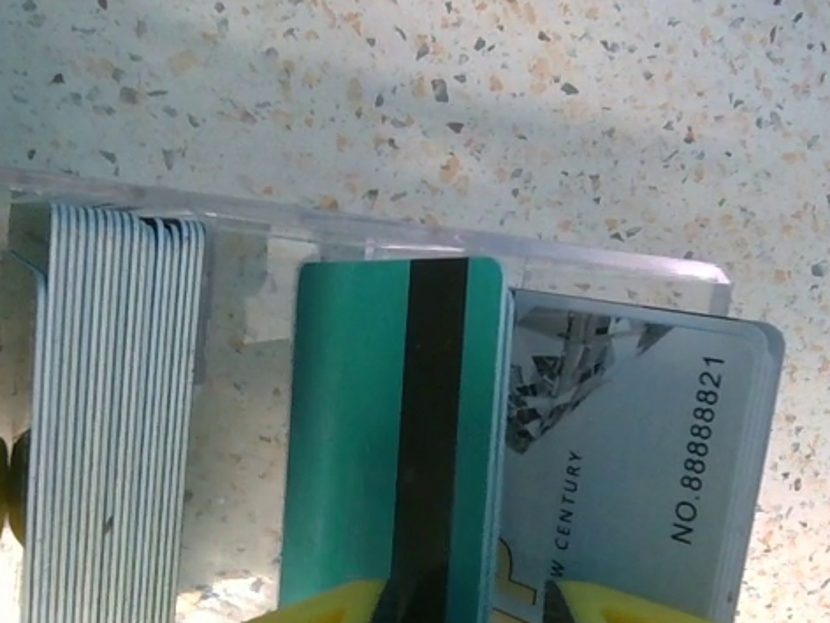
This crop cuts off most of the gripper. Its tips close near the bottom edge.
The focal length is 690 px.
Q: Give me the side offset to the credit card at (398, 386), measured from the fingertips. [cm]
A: Left 1.0cm
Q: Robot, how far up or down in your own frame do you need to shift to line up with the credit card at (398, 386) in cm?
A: Up 2.8cm
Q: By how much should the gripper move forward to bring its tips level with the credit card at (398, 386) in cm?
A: 1.4cm
